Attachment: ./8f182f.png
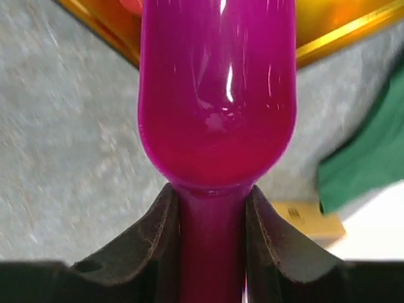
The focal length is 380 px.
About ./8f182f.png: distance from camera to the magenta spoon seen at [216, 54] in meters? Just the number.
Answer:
0.111
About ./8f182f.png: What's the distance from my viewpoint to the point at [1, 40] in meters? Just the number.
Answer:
0.193
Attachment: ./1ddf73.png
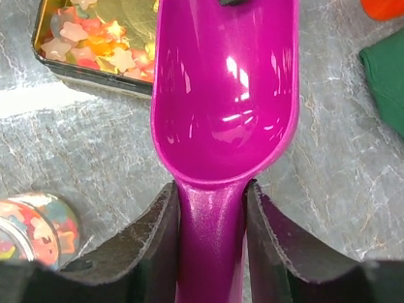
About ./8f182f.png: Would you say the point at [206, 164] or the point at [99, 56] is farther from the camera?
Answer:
point at [99, 56]
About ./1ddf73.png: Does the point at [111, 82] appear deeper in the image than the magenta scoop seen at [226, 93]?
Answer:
yes
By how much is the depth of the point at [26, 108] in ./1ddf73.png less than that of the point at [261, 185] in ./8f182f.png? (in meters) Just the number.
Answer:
0.090
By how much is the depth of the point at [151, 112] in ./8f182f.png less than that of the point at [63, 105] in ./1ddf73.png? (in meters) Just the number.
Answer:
0.214
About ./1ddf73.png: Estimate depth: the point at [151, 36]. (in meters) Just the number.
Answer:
0.335
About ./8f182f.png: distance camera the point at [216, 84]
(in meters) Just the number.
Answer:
0.112
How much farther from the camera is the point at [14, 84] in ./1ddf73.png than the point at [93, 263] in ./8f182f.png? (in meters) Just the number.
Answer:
0.248
